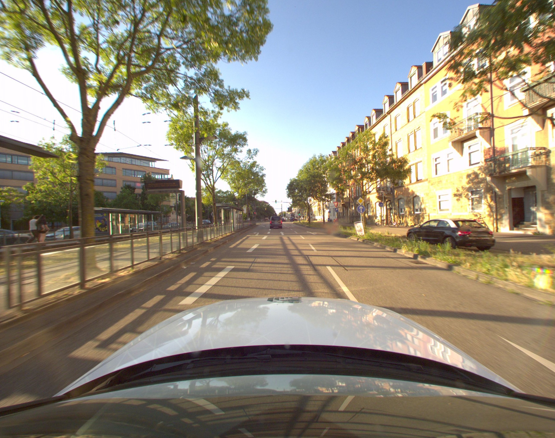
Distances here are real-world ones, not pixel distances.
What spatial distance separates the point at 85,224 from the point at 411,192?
27558 millimetres

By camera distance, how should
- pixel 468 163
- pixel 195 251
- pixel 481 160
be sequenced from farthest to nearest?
pixel 468 163, pixel 481 160, pixel 195 251

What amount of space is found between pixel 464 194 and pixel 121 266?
23.2m

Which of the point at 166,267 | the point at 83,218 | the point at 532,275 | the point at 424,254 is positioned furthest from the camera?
the point at 424,254

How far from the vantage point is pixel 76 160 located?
190 inches

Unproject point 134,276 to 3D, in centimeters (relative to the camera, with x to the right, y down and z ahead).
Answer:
(-349, 140, 520)

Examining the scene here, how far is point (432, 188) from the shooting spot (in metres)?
20.8

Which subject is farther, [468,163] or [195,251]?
[468,163]

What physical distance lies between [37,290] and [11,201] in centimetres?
4339

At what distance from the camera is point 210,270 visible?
20.9 ft

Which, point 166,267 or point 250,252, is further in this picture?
point 250,252

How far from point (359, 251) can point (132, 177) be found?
239ft

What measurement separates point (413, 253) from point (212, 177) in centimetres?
1441

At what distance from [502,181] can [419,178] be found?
8.67 meters

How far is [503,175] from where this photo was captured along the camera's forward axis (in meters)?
13.7

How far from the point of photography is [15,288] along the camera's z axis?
3069 mm

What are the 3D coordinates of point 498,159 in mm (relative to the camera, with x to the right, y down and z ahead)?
(15717, -4184, 14514)

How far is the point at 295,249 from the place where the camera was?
1040 cm

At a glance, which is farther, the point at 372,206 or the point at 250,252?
the point at 372,206

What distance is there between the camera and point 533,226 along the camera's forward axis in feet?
43.0

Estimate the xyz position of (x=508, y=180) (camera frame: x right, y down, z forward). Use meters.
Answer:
(15.76, -2.59, 13.96)

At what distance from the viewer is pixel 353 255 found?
333 inches

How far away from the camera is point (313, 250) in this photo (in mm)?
9875
